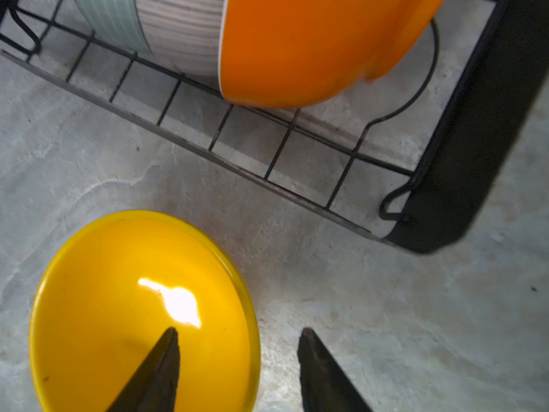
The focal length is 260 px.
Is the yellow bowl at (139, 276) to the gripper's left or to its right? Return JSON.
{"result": "left"}

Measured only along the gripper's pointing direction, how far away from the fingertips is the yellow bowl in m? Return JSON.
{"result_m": 0.051}

